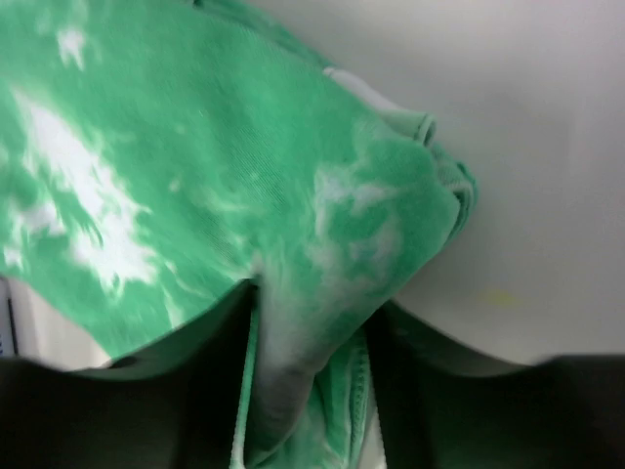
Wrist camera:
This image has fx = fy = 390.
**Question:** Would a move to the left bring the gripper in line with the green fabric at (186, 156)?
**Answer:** yes

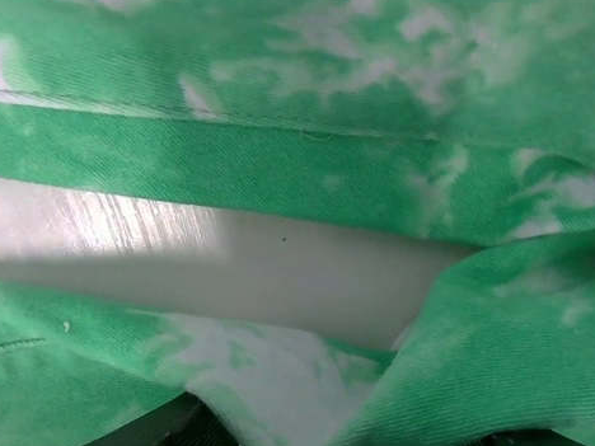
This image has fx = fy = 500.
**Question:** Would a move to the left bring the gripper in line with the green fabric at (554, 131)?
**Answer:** no

